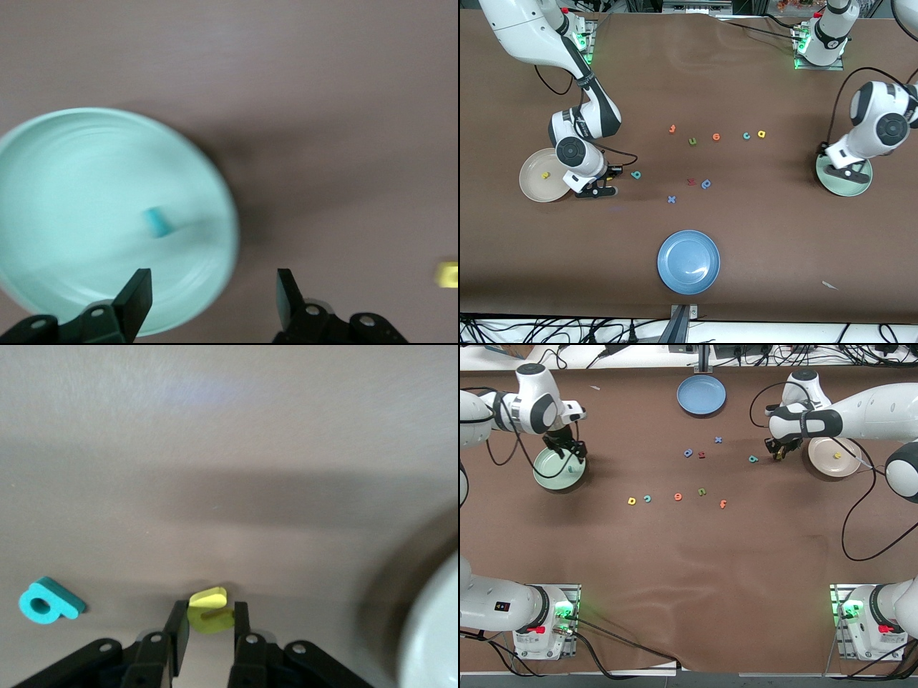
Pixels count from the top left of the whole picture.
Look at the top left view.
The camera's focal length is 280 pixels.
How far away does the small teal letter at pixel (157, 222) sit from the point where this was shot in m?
0.229 m from the camera.
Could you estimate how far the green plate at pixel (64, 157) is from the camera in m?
Estimated at 0.215 m.
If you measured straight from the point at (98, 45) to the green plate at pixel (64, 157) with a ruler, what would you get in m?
The distance is about 0.089 m.
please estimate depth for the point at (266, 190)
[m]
0.233 m or so.
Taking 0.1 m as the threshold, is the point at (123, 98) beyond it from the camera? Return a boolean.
True
